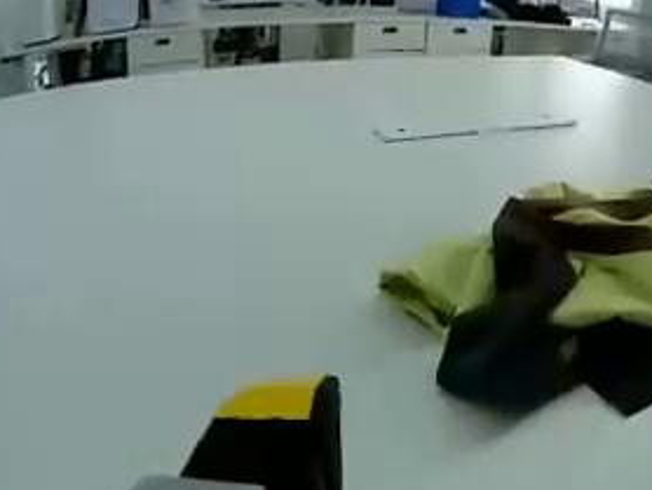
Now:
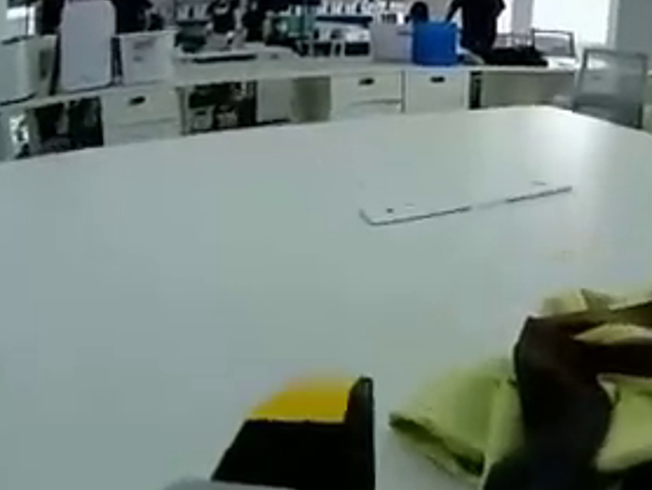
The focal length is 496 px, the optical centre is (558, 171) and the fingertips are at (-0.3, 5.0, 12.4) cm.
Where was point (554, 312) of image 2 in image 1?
[535, 197]
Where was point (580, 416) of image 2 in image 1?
[545, 280]
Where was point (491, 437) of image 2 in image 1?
[465, 292]
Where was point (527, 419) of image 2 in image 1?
[498, 280]
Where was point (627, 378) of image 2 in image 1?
[592, 256]
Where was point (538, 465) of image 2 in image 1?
[499, 316]
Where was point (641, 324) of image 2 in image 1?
[613, 215]
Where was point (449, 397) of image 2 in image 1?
[435, 260]
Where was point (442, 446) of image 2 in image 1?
[423, 300]
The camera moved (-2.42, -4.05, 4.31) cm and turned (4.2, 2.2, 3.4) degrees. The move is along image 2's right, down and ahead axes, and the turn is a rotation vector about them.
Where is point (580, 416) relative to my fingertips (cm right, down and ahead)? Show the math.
In image 1: (545, 280)
Lens distortion: too large to triangulate
Depth ≈ 22.3 cm
Right of the camera ≈ 1.1 cm
Down from the camera ≈ 12.1 cm
Offset = (right, down, depth) − fingertips = (1.1, 12.1, 22.3) − (-0.3, 5.0, 12.4) = (1.4, 7.1, 9.9) cm
Is that point where the fingertips would close? no
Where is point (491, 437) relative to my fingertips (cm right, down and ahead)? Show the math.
In image 1: (465, 292)
Lens distortion: too large to triangulate
Depth ≈ 21.8 cm
Right of the camera ≈ -3.3 cm
Down from the camera ≈ 13.1 cm
Offset = (right, down, depth) − fingertips = (-3.3, 13.1, 21.8) − (-0.3, 5.0, 12.4) = (-3.0, 8.1, 9.4) cm
Is that point where the fingertips would close? no
